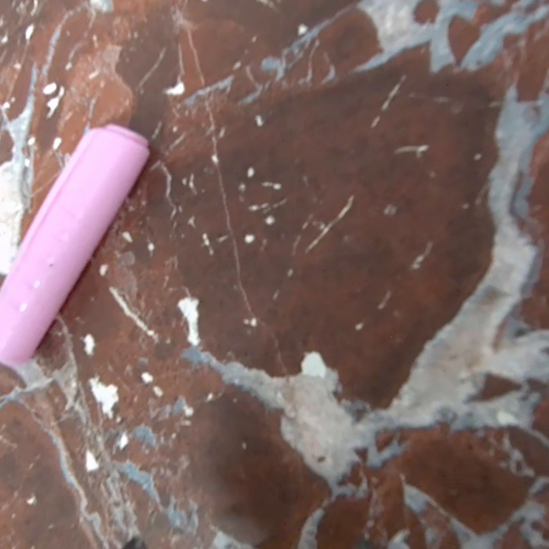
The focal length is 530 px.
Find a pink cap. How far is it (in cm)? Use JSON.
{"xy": [96, 181], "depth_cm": 11.7}
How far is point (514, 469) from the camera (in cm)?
9.7
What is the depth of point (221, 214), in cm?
11.8
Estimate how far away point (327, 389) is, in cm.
10.9
